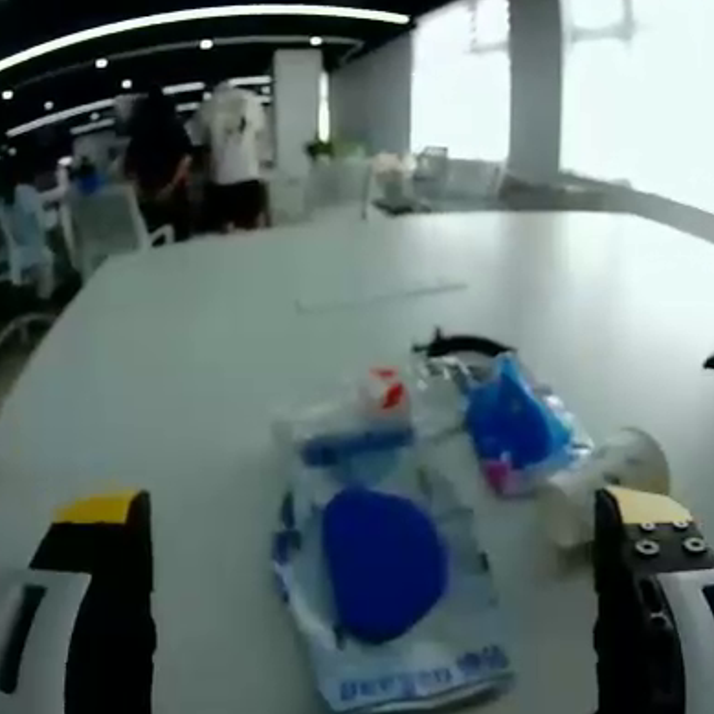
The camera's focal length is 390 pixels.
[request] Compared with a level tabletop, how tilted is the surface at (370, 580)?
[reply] 3°.
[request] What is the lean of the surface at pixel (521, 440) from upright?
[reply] 51°.
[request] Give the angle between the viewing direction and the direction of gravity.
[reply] 59°.
